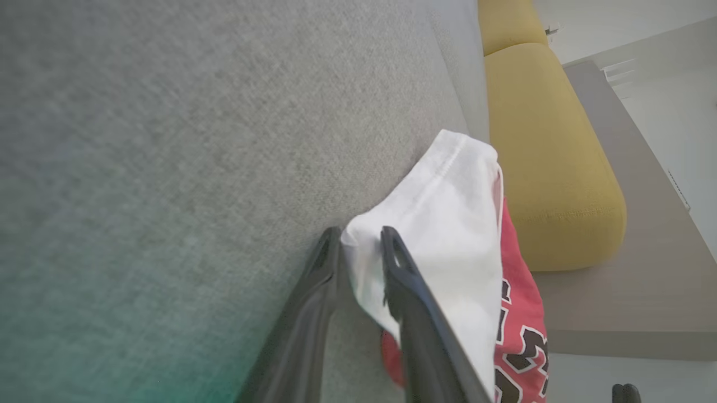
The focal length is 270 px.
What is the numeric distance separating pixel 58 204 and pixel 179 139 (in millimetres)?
30

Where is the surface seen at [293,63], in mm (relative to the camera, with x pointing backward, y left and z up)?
(-108, 26, 60)

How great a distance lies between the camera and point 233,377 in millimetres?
81

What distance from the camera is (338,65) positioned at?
0.434ft

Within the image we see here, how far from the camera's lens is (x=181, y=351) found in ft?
0.230

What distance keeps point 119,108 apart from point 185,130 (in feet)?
0.049

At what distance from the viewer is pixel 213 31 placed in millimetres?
81

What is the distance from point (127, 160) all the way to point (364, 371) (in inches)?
4.90

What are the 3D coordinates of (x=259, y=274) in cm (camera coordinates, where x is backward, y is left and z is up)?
(-9.1, 3.3, -2.0)

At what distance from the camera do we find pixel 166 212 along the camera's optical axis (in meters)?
0.069

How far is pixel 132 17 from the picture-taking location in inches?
2.49

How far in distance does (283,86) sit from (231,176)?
0.043 meters

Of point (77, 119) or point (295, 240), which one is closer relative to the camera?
point (77, 119)

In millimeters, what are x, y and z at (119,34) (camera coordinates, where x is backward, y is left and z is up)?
(-61, 56, 42)

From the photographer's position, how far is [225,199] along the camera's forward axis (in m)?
0.082

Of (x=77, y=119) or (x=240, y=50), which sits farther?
(x=240, y=50)

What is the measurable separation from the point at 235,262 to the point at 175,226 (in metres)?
0.020

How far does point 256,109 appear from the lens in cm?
9.3

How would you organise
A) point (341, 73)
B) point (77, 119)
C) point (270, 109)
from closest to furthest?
point (77, 119)
point (270, 109)
point (341, 73)

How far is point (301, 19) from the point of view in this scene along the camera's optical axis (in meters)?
0.115

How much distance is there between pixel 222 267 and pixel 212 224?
1.3cm

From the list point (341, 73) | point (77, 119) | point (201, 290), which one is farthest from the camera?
point (341, 73)

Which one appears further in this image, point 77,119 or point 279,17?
point 279,17
